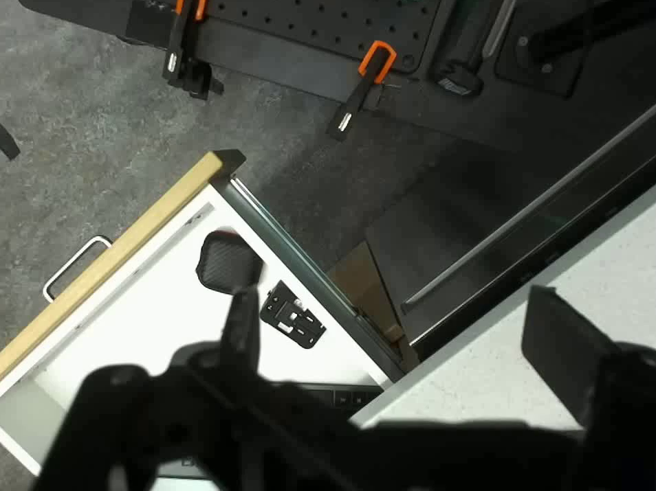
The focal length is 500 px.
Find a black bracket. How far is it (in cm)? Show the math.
Location: (287, 316)
Endpoints: (267, 296), (314, 343)
Span in pixels = sqrt((314 - 267)^2 + (343 - 296)^2) = 66 px
True span: about 7.8 cm
Depth = focal length * true span / span in pixels = 500 * 7.8 / 66 = 59.1 cm
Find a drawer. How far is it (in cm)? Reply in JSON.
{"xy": [137, 310], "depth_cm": 63.2}
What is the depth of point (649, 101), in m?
0.510
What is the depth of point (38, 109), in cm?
132.6
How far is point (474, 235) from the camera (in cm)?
64.7
